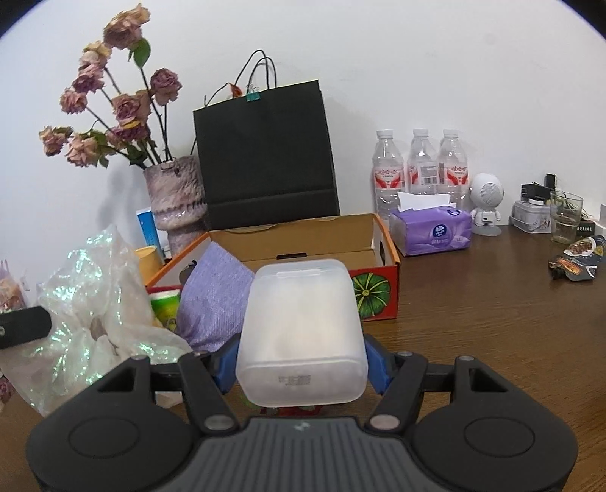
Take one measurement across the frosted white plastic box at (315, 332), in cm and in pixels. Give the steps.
Real size ≈ 5.4 cm
Endpoints: (240, 338), (362, 329)
Size in pixels = √((362 − 240)² + (338 − 329)²) = 122 px
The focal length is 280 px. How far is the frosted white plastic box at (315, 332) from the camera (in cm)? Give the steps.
Distance from the camera = focal length × real size / size in pixels = 280 × 5.4 / 122 = 12.4 cm
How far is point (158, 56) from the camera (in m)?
0.49
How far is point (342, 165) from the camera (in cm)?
58.1
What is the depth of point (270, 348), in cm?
11.5
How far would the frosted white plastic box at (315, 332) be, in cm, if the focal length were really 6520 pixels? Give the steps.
Distance from the camera = focal length × real size / size in pixels = 6520 × 5.4 / 122 = 288.6 cm
